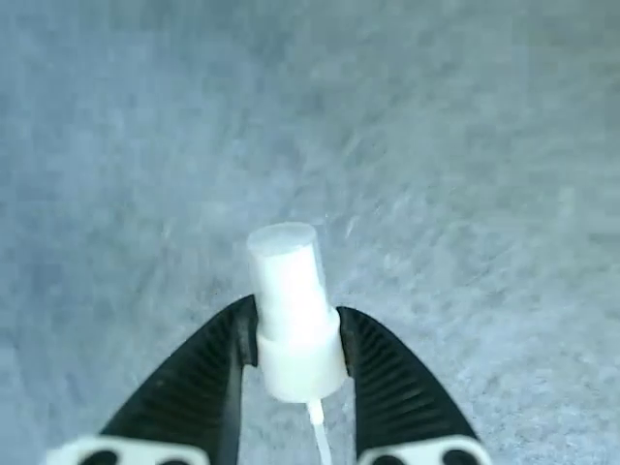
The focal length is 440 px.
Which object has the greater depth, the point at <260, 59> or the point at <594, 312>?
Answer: point at <594, 312>
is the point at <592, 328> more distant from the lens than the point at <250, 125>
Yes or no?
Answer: yes
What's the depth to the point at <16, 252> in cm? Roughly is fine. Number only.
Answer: 18
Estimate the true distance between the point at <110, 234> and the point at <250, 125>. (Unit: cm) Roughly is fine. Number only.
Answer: 7
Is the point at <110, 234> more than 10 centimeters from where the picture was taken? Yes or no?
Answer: yes
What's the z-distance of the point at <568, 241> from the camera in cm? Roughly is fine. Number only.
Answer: 19
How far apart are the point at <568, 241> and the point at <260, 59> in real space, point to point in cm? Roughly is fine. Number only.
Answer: 15
